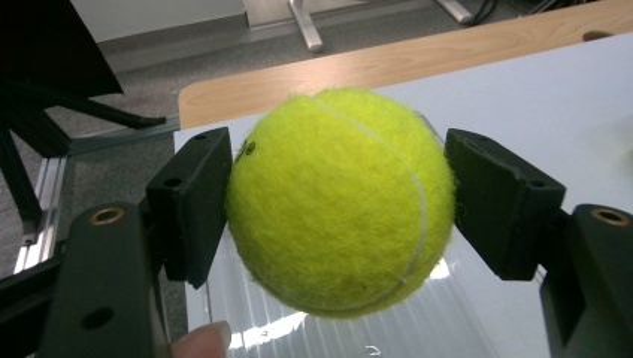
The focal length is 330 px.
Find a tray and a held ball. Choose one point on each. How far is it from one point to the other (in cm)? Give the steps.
Tray: at (450, 330), depth ≈ 20.8 cm
Held ball: at (339, 202), depth ≈ 8.1 cm
Difference across the image ≈ 12.2 cm
Depth difference = 20.8 - 8.1 = 12.7 cm
Distance = √(difference across the image² + depth difference²) = √(12.2² + 12.7²) = 17.6 cm
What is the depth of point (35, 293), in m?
0.07
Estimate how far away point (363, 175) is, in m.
0.08
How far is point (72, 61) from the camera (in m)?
1.03
